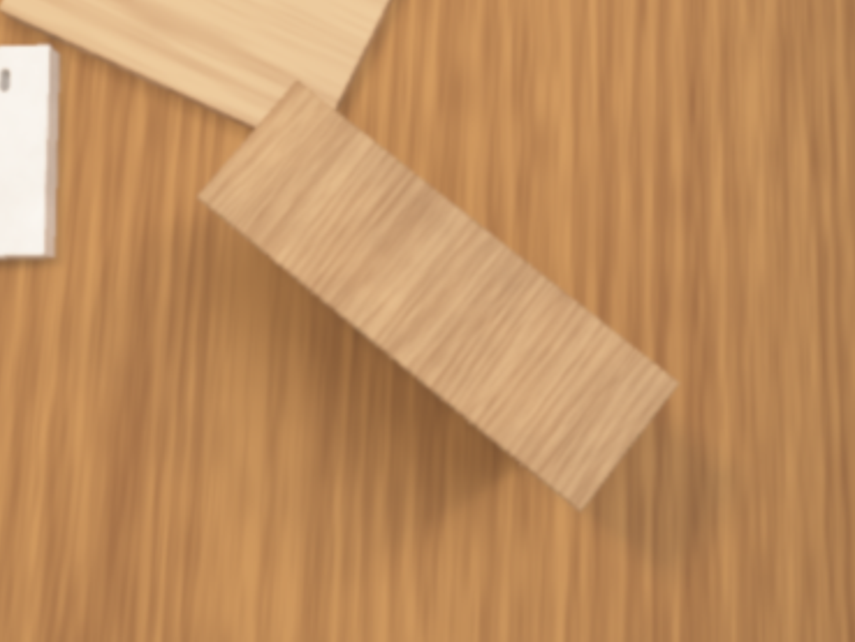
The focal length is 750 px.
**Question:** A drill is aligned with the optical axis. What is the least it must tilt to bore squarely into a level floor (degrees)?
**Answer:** 4°

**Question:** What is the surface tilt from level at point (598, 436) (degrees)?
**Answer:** 0°

